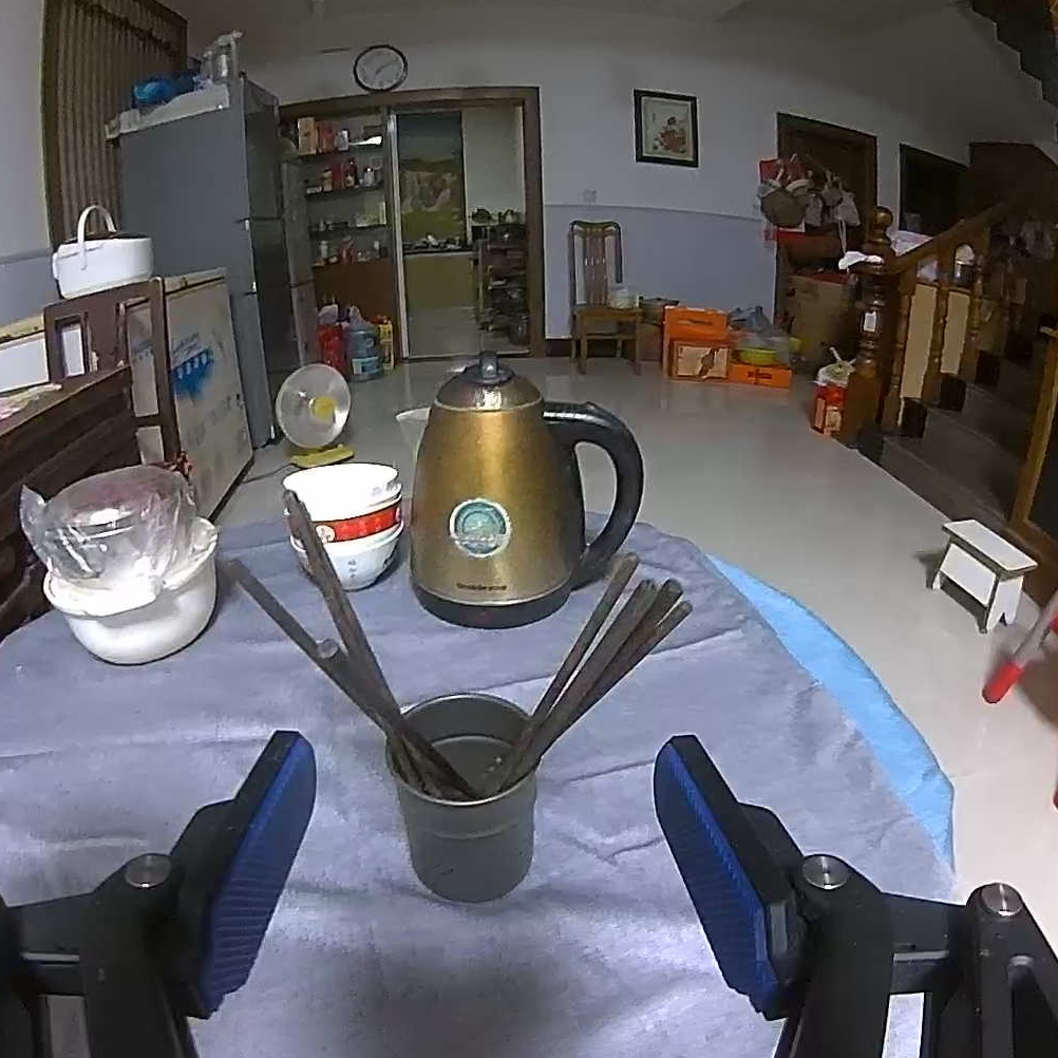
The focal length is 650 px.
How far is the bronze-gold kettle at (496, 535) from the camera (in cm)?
57.6
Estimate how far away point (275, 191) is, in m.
2.809
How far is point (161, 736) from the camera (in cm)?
46.4
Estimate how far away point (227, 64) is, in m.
2.080
